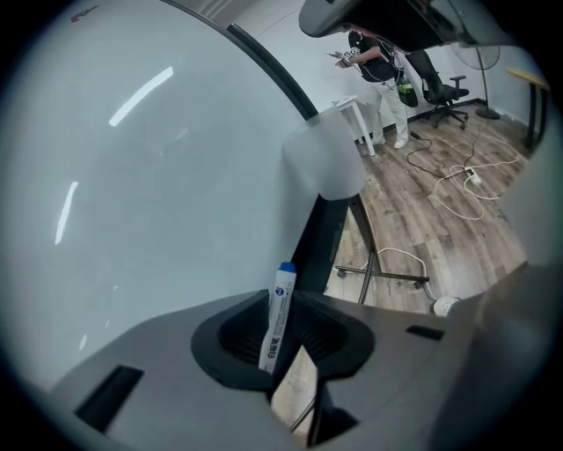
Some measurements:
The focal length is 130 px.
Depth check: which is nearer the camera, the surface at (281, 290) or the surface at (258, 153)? The surface at (281, 290)
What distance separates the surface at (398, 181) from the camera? 1019 mm
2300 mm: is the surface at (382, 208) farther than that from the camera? No
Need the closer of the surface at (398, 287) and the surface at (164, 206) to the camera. The surface at (164, 206)
